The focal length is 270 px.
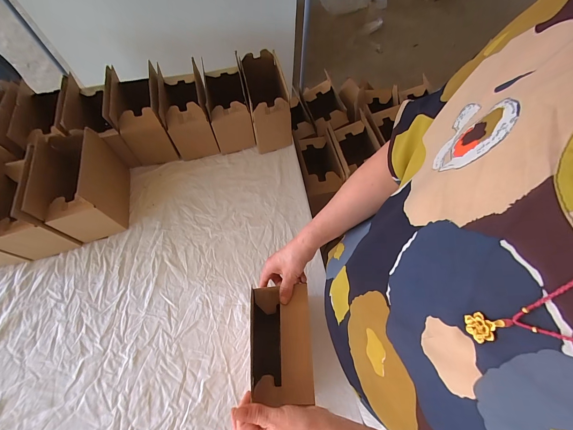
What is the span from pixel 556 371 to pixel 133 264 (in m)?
0.735

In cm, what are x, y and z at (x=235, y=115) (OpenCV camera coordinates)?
(-13.4, -26.0, 70.7)

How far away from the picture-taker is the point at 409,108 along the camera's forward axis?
0.364 meters

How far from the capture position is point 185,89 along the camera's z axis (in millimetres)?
765

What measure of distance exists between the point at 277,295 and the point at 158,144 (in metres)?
0.527

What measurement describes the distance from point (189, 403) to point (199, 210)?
435mm

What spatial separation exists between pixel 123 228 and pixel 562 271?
2.559 ft

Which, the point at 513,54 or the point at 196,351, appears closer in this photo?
the point at 513,54

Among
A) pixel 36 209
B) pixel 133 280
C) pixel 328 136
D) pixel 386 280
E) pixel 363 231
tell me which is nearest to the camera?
pixel 386 280

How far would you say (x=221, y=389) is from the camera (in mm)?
543

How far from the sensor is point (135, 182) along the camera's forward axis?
77.2 centimetres

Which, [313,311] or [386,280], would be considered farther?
[313,311]

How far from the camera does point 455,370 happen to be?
7.35 inches

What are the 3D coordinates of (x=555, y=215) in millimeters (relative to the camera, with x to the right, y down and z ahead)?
(137, 0, 138)

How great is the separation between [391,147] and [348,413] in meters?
0.499

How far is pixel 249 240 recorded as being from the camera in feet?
2.268

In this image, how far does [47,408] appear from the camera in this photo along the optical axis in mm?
527

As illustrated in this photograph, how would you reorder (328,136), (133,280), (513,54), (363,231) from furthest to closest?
1. (328,136)
2. (133,280)
3. (363,231)
4. (513,54)

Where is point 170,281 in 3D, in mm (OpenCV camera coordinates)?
(-276, 157, 642)

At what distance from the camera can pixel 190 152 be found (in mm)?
783

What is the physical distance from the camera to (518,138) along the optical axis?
162 millimetres

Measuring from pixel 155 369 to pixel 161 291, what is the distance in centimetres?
15.8
